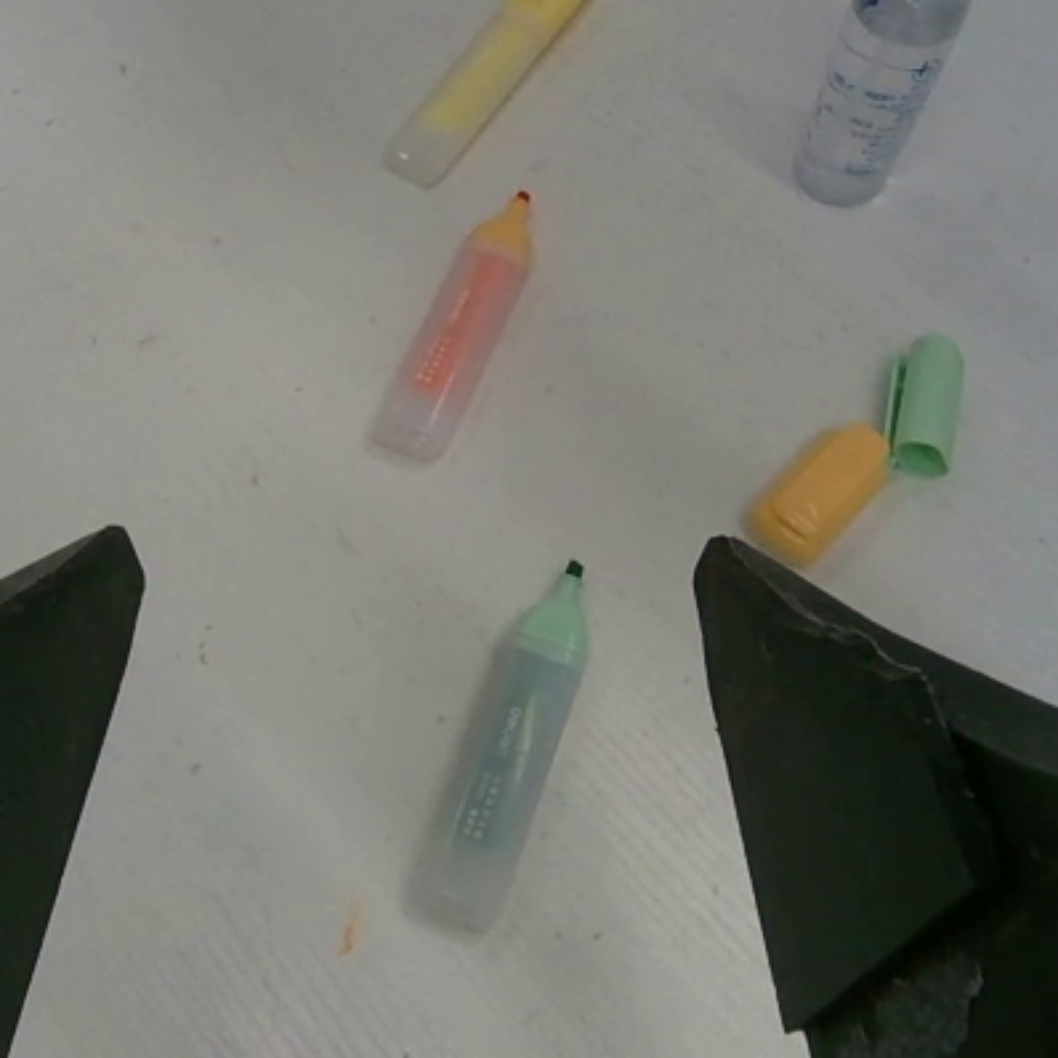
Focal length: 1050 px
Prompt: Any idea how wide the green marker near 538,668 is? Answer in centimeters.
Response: roughly 2.3 centimeters

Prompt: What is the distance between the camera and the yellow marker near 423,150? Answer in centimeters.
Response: roughly 37.4 centimeters

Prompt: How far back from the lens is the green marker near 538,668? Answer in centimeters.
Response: roughly 29.0 centimeters

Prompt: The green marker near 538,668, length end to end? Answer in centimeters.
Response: roughly 10.4 centimeters

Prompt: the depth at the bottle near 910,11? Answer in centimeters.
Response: roughly 28.6 centimeters

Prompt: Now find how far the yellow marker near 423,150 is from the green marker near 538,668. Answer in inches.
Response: roughly 7.5 inches

